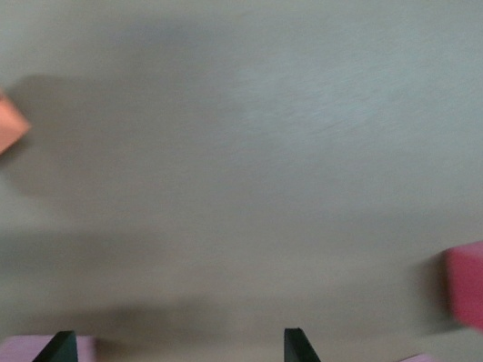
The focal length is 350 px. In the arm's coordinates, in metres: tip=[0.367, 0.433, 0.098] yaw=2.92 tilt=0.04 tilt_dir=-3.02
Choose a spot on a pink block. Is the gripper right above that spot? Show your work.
Pink block: at (470, 262)
Going straight down, the gripper lands at: (184, 270)
Offset right in the image ~ 0.210 m
Offset up in the image ~ 0.005 m
Image right, in the arm's axes = (cos(yaw), sin(yaw)) = (cos(2.92), sin(2.92)) = (-0.976, 0.220)
Image up, in the arm's axes = (-sin(yaw), cos(yaw)) = (-0.220, -0.976)
Move = offset right * image right + offset up * image up = 0.210 * (-0.976, 0.220) + 0.005 * (-0.220, -0.976) = (-0.206, 0.041) m
Target = tip + move = (0.367, 0.433) + (-0.206, 0.041) = (0.161, 0.474) m
Distance to move = sqrt((-0.206)**2 + 0.041**2) = 0.210 m
Lined up (within 0.02 m)? 0.210 >= 0.02, so no
